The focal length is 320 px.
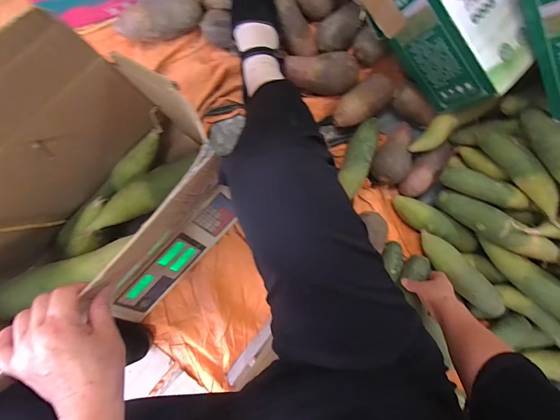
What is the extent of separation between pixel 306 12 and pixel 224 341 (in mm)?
693

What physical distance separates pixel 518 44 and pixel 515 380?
496 millimetres

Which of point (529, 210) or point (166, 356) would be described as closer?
point (529, 210)

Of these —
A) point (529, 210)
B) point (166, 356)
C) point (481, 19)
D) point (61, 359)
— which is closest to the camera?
point (61, 359)

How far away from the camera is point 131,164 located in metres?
0.52

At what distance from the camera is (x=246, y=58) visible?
22.79 inches

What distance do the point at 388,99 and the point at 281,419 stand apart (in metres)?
0.59

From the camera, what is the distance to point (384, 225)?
25.79 inches

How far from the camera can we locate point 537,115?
0.56 meters

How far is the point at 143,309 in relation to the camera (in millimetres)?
664

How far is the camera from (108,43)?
65.6 centimetres

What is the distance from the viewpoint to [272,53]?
58.3 centimetres

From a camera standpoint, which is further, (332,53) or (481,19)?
(332,53)

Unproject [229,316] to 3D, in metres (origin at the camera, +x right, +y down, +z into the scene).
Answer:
(-0.104, 0.220, 0.680)

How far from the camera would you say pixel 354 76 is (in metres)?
0.62

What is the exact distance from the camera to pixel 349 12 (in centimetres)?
64.4

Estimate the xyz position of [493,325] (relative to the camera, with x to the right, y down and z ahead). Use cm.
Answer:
(47.1, 25.2, 70.1)

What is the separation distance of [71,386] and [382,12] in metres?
0.66

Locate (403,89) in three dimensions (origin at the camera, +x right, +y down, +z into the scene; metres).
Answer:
(0.251, -0.245, 0.639)

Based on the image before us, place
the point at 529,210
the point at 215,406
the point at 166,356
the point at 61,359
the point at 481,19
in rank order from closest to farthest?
the point at 61,359, the point at 215,406, the point at 481,19, the point at 529,210, the point at 166,356

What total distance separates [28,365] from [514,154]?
2.489 feet

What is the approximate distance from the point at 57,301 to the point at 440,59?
2.045 feet

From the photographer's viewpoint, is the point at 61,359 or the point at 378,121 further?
the point at 378,121
